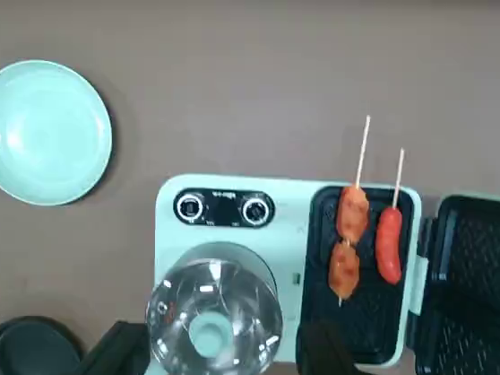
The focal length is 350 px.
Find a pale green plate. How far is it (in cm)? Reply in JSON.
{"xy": [42, 125], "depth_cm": 50.1}
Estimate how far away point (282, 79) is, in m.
0.489
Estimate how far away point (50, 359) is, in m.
0.555
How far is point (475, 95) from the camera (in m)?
0.486
